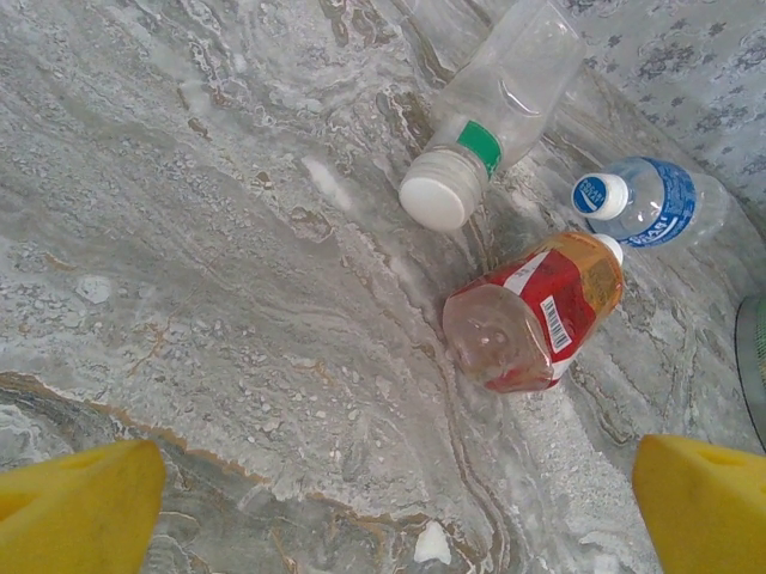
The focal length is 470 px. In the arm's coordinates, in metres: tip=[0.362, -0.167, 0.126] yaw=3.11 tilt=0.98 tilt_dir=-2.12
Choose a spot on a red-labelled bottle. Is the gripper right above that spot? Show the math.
Red-labelled bottle: pixel (517, 325)
Spot straight below the gripper: (228, 463)
Gap right in the picture ~ 0.104 m
Gap up in the picture ~ 0.057 m
Picture right, in the arm's axes = (cos(yaw), sin(yaw)) = (cos(3.11), sin(3.11)) = (-1.000, 0.032)
Picture up, in the arm's axes = (-sin(yaw), cos(yaw)) = (-0.032, -1.000)
Move = gap right * picture right + gap up * picture up = 0.104 * (-1.000, 0.032) + 0.057 * (-0.032, -1.000) = (-0.106, -0.054) m
Target = tip + move = (0.362, -0.167) + (-0.106, -0.054) = (0.256, -0.221) m
Length of the move = sqrt((-0.106)**2 + (-0.054)**2) = 0.119 m
Lined up (within 0.02 m)? 0.119 >= 0.02, so no
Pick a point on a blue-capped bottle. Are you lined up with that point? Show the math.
Blue-capped bottle: pixel (644, 202)
Spot straight below the gripper: (228, 463)
Gap right in the picture ~ 0.242 m
Gap up in the picture ~ 0.165 m
Picture right, in the arm's axes = (cos(yaw), sin(yaw)) = (cos(3.11), sin(3.11)) = (-1.000, 0.032)
Picture up, in the arm's axes = (-sin(yaw), cos(yaw)) = (-0.032, -1.000)
Move = gap right * picture right + gap up * picture up = 0.242 * (-1.000, 0.032) + 0.165 * (-0.032, -1.000) = (-0.247, -0.157) m
Target = tip + move = (0.362, -0.167) + (-0.247, -0.157) = (0.115, -0.324) m
Length of the move = sqrt((-0.247)**2 + (-0.157)**2) = 0.293 m
Lined up (within 0.02 m)? 0.293 >= 0.02, so no
